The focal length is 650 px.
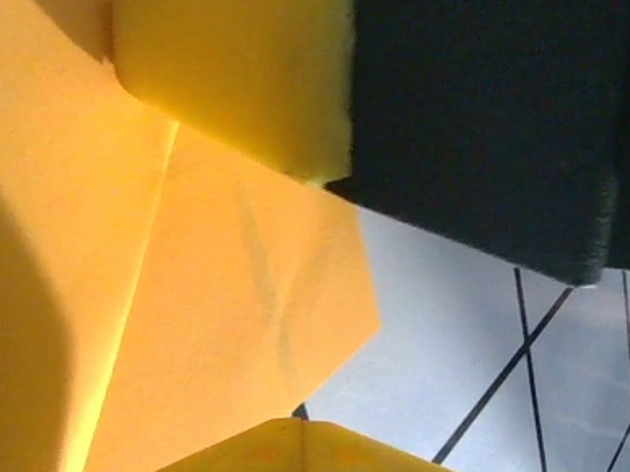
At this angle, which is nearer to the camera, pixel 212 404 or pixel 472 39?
pixel 472 39

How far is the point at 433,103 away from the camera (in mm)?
71

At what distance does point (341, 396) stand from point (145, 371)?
5.1 centimetres

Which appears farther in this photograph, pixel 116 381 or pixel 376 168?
pixel 116 381

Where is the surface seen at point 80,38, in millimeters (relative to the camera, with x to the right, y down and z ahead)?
(-33, -28, 87)

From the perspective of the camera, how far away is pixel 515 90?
70 millimetres

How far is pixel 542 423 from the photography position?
22.6 cm

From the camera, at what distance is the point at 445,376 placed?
0.171 m

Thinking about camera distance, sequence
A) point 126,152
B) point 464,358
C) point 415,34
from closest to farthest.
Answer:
point 415,34 → point 126,152 → point 464,358

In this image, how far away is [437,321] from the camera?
0.167m

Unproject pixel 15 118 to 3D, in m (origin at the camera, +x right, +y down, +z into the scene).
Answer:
(-0.039, -0.015, 0.081)

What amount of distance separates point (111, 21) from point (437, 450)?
0.133 metres

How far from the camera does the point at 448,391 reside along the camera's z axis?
0.173 meters

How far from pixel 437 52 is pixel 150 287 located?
0.185ft

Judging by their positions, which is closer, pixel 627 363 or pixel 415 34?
pixel 415 34

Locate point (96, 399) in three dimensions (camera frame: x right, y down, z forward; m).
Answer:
(-0.032, 0.024, 0.093)

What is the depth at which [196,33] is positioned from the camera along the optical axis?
0.079m

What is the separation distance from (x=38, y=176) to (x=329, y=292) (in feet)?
0.216

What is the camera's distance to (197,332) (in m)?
0.107

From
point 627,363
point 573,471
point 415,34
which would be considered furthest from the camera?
point 627,363

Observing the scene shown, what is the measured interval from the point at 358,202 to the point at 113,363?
1.84 inches

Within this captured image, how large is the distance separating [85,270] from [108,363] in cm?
1.5

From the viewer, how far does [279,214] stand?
12.0cm
